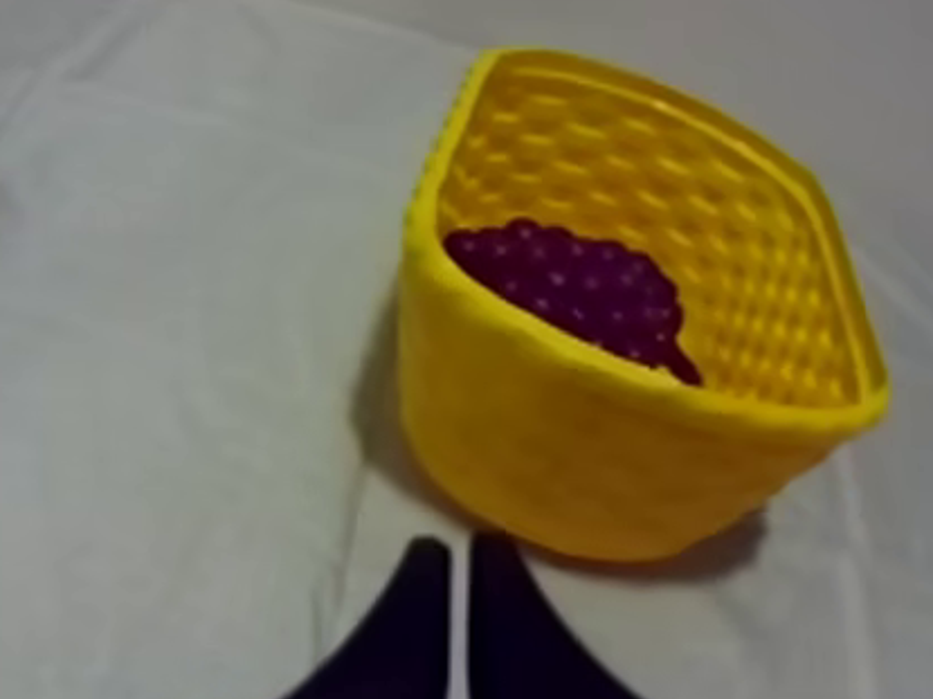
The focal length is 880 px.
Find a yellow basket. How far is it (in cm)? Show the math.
Pixel: (603, 457)
Endpoints: (408, 226), (855, 433)
Apparent span = sqrt((855 - 408)**2 + (433 - 226)**2) = 493 px
Physical span ~ 15.5 cm
Depth = focal length * physical span / apparent span = 880 * 15.5 / 493 = 27.7 cm
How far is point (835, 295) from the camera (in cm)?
34.8
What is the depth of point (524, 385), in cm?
25.6
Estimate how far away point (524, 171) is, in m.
0.428
